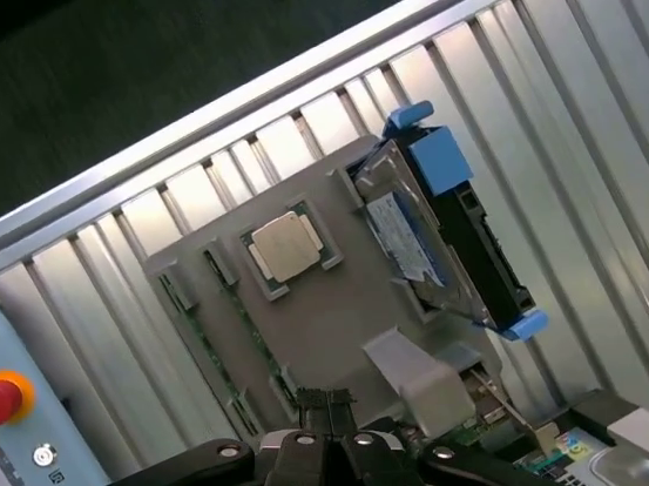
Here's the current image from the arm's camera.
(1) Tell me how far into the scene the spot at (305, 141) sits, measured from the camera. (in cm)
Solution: approximately 37.1cm
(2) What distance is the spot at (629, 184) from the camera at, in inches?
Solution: approximately 15.3in
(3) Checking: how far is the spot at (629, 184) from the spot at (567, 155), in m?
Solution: approximately 0.058m
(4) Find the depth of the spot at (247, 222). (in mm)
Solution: approximately 355mm
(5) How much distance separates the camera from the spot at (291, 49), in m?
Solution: approximately 1.239m
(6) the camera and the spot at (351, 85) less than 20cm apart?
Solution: no
